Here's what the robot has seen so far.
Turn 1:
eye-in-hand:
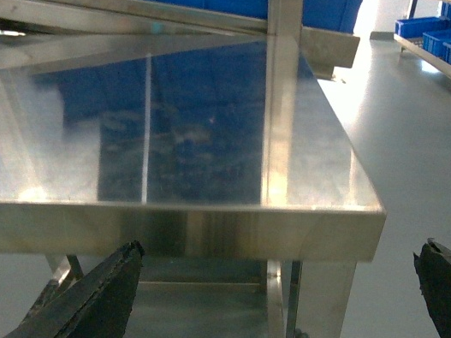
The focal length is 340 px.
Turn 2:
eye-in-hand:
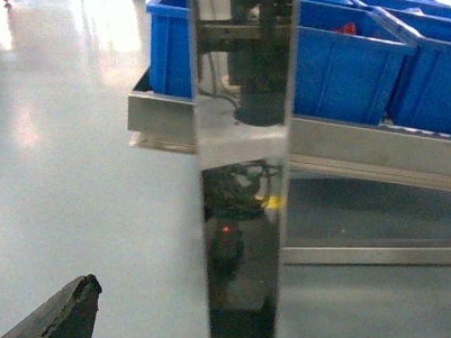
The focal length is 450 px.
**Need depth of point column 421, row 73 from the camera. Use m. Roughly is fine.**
0.82

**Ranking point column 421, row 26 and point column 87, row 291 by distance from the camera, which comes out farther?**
point column 421, row 26

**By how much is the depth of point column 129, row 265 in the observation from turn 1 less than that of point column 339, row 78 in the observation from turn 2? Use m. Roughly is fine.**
0.73

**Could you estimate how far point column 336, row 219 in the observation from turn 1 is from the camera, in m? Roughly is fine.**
0.19

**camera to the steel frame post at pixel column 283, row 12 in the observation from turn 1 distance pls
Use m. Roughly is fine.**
0.64

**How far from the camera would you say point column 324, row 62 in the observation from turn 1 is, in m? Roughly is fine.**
0.73

